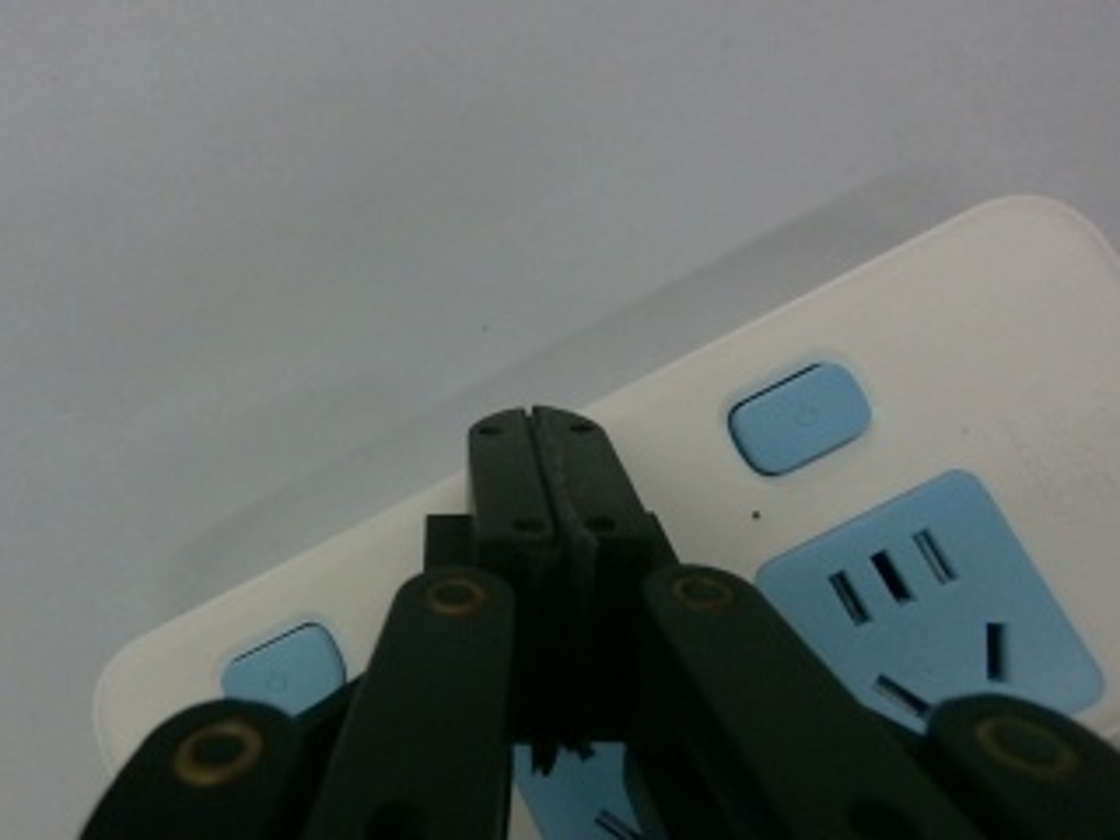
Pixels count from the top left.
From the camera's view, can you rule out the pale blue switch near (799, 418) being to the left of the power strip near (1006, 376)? no
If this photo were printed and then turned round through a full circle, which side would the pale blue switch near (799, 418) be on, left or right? right
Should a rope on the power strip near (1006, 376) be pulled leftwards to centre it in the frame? yes
